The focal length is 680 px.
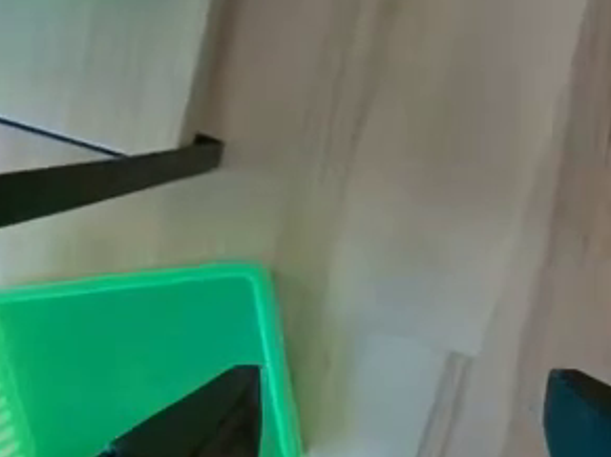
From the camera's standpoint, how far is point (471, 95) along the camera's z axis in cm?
24.5

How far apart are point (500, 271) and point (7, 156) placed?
201 mm

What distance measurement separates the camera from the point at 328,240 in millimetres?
264

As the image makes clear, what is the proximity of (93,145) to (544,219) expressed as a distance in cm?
15.9

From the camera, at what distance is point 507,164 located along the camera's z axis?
0.246m

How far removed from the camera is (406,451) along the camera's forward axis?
0.272 m

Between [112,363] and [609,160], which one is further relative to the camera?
[112,363]

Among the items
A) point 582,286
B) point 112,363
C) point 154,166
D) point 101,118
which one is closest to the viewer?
point 154,166

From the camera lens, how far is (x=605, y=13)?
231 mm

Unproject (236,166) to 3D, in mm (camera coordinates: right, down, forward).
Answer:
(-26, -23, 267)

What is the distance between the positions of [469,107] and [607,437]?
179 millimetres

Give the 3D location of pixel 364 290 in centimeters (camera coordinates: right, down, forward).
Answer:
(2.3, 2.4, 26.4)

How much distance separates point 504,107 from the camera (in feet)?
0.798

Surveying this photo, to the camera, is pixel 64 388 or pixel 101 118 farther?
pixel 64 388

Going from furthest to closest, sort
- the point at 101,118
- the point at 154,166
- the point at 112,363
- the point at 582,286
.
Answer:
the point at 112,363 → the point at 582,286 → the point at 101,118 → the point at 154,166

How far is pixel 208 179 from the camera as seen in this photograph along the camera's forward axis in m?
0.270

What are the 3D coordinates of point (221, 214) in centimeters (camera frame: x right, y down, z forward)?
(-3.2, -0.5, 27.1)

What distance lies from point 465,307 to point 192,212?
0.113 metres

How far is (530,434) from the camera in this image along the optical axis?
260 mm

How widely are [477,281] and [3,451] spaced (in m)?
0.212

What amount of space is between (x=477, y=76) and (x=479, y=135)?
2.1 cm

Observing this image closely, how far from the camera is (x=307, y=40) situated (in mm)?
254

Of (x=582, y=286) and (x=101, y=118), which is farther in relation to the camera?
(x=582, y=286)
